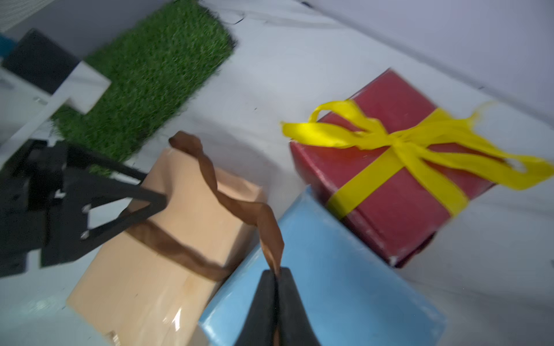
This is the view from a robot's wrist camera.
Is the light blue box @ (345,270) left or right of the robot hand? right
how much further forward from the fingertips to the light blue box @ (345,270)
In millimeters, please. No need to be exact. approximately 38 mm
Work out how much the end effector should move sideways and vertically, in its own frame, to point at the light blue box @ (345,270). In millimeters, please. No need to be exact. right by 54 mm / down by 43 mm
